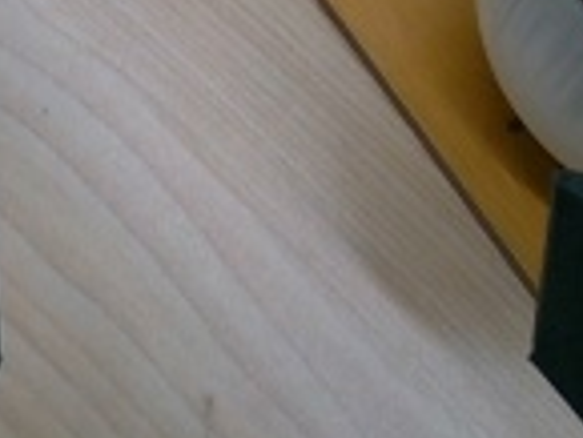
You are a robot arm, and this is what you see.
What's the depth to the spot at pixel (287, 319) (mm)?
194 millimeters
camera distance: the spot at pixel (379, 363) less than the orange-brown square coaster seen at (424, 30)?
yep
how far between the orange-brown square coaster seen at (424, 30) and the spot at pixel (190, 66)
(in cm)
6.5 centimeters
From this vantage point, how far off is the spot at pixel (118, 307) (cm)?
18.3 centimeters
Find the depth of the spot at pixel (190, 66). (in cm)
21.3 centimeters
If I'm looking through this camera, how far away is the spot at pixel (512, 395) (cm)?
20.3 centimeters
